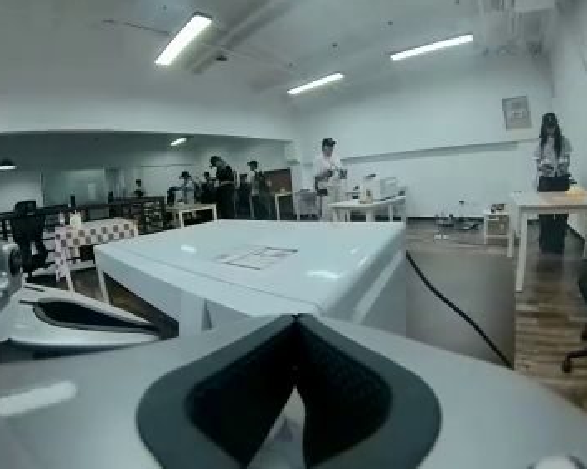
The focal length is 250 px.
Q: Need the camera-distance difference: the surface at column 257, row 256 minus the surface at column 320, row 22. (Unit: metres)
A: -2.61 metres.
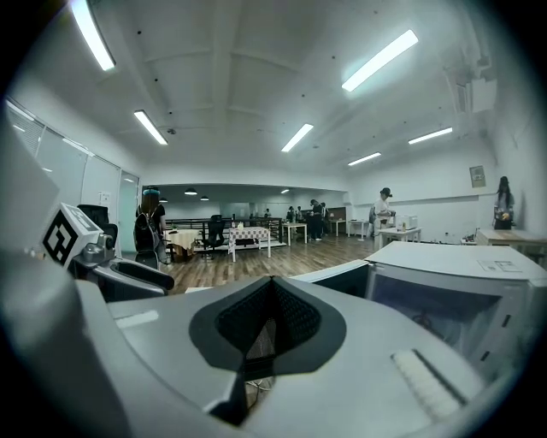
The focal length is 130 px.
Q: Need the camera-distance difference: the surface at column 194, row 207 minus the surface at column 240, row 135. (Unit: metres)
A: 1.22 metres.
